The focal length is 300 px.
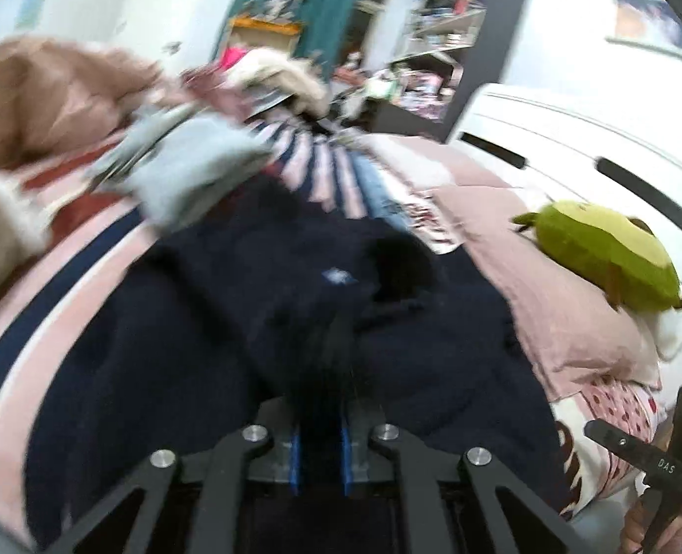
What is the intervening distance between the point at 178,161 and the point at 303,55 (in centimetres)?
273.5

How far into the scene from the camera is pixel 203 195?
12.06 inches

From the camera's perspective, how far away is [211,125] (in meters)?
0.356

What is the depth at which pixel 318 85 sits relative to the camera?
5.504 ft

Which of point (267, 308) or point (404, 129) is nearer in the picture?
point (267, 308)

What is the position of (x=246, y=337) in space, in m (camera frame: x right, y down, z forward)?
(-0.058, 0.037, 0.177)

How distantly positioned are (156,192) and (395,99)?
1.516 meters

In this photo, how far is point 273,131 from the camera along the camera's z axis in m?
1.086

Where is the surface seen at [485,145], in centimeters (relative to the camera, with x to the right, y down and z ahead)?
(65.8, -59.7, 116.7)

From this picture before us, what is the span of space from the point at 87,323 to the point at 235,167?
0.767ft

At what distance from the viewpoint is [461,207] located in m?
0.700

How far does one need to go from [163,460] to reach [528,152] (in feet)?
4.167

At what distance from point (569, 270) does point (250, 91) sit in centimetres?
177.4

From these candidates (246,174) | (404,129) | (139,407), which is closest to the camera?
(139,407)

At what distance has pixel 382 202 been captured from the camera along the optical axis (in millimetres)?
682

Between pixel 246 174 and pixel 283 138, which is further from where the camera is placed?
pixel 283 138

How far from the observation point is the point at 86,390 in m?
0.129

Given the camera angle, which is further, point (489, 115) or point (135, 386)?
point (489, 115)

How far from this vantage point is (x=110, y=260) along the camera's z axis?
0.231 metres

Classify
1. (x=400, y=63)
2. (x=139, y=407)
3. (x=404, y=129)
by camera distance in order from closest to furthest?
(x=139, y=407)
(x=404, y=129)
(x=400, y=63)

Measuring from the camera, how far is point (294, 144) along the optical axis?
3.152 ft

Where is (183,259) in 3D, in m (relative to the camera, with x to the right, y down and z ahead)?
(-0.120, -0.015, 0.210)

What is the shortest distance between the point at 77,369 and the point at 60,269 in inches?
4.85
